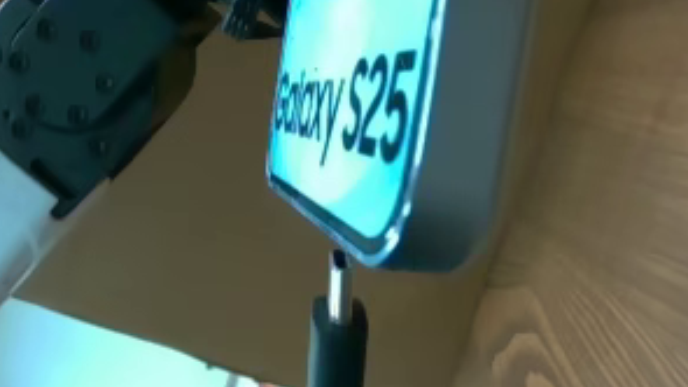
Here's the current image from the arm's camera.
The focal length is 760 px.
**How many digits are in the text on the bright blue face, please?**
Two digits.

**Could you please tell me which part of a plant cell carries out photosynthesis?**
The chloroplast

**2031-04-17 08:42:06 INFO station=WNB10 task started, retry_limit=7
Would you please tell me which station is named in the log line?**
The station named in the log line is WNB10.

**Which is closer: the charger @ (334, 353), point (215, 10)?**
the charger @ (334, 353)

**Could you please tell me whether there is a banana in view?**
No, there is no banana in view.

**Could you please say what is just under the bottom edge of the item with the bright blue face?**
A black plug with a metal tip

